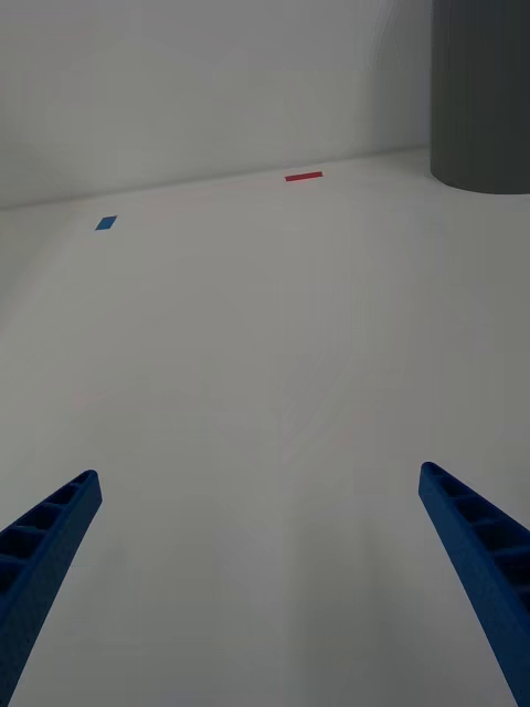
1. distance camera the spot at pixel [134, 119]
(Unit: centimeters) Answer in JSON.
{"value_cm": 53.9}
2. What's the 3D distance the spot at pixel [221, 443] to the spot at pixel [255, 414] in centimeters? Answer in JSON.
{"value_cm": 2.7}
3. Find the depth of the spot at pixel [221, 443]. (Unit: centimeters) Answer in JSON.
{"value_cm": 24.4}
